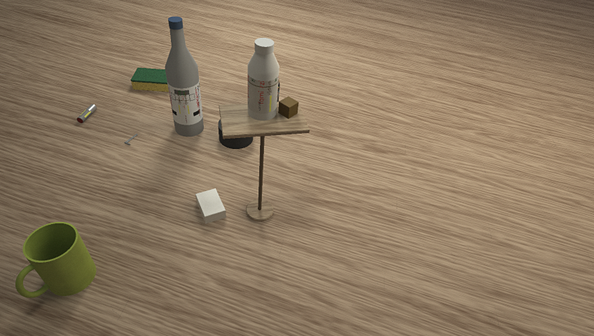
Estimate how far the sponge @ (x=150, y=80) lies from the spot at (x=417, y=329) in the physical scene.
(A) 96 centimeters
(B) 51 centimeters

(A)

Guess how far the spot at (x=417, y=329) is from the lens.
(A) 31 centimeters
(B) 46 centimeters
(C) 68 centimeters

(C)

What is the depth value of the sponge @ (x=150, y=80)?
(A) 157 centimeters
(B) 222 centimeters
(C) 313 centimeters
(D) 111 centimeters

(D)

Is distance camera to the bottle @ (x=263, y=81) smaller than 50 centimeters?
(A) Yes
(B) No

(B)

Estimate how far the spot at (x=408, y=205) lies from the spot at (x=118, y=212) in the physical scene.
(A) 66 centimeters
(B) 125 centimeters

(A)

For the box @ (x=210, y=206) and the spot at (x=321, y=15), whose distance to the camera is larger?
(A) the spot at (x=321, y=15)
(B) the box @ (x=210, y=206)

(A)

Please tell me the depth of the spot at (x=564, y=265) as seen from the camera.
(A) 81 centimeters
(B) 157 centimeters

(A)

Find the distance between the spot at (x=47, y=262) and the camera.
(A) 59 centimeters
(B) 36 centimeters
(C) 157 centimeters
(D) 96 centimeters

(A)

